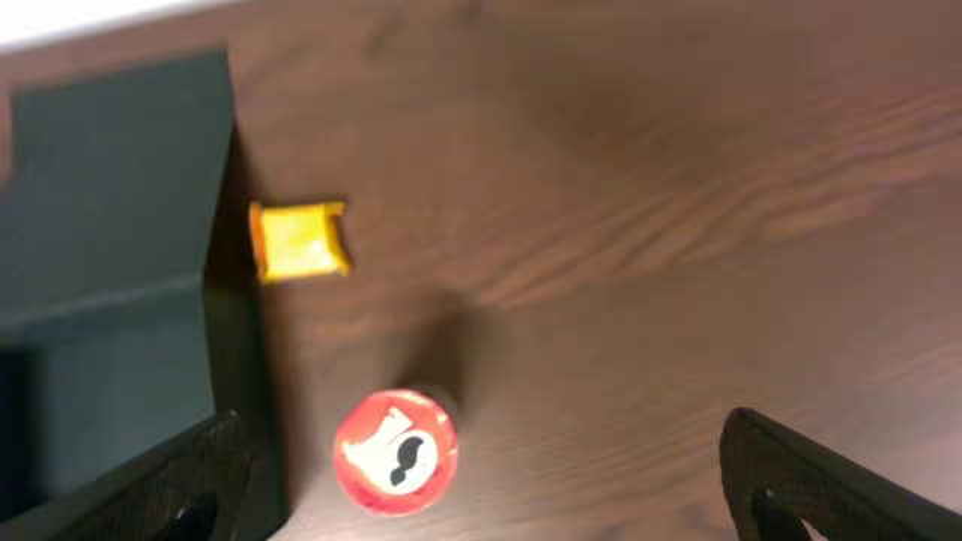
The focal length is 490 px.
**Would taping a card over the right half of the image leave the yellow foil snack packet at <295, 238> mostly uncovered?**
Yes.

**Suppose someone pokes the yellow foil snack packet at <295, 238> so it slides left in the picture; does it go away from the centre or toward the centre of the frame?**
Away from the centre.

